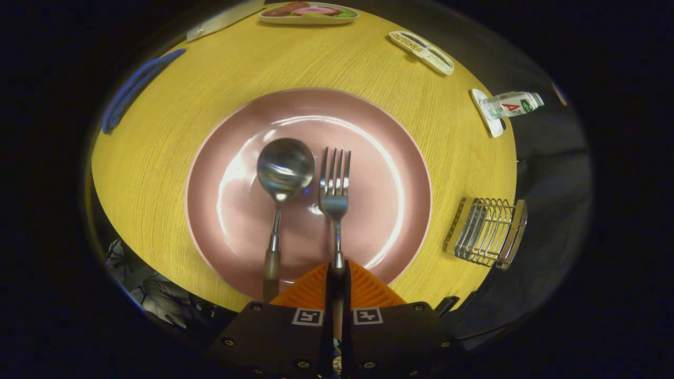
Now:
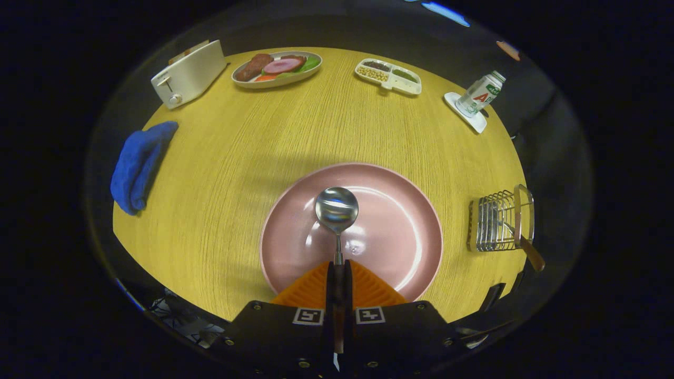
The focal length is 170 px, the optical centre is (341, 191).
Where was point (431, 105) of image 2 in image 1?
[456, 89]
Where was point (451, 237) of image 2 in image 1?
[432, 228]
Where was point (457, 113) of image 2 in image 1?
[478, 109]
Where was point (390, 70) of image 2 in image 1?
[426, 47]
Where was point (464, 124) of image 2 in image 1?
[482, 122]
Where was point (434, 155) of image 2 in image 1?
[443, 132]
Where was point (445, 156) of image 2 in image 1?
[454, 138]
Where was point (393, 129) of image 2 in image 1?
[408, 90]
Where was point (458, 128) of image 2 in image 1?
[474, 121]
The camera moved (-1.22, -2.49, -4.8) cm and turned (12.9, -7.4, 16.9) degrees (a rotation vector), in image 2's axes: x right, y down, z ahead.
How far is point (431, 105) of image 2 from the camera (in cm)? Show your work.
Match in image 1: (456, 89)
Lens distortion: too large to triangulate
Depth by eye ≈ 29.9 cm
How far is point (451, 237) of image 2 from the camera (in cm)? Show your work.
Match in image 1: (432, 228)
Lens distortion: too large to triangulate
Depth by eye ≈ 19.9 cm
